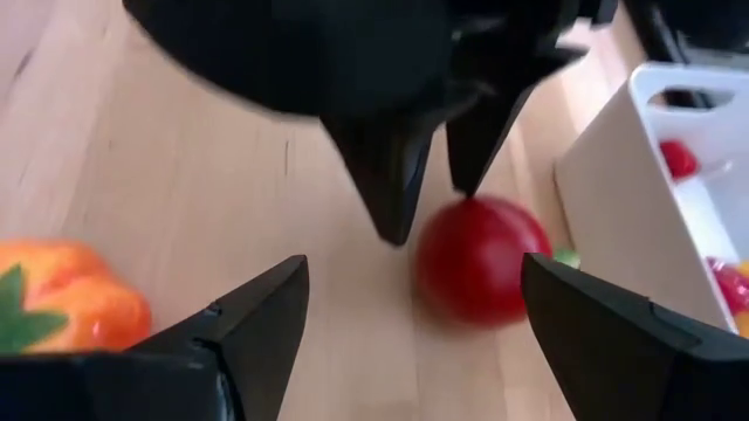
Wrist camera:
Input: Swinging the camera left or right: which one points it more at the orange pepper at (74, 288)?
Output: left
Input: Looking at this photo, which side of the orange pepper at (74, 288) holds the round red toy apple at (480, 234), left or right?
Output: right
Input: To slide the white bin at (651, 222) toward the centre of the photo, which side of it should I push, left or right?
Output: right
